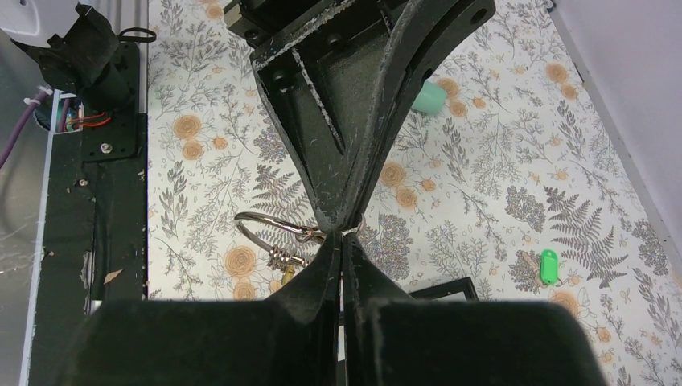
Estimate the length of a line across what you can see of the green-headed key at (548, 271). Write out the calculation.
Real size: about 4.8 cm
Edges: (548, 249), (548, 285)
Apparent size = 285 - 249 = 36 px
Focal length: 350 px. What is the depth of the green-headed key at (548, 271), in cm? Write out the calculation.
Distance from the camera = focal length * real size / apparent size = 350 * 4.8 / 36 = 46.7 cm
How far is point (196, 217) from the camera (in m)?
0.46
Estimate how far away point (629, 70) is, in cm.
54.4
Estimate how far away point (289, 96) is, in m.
0.16
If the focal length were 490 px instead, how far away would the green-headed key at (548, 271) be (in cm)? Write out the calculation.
Distance from the camera = focal length * real size / apparent size = 490 * 4.8 / 36 = 65.3 cm
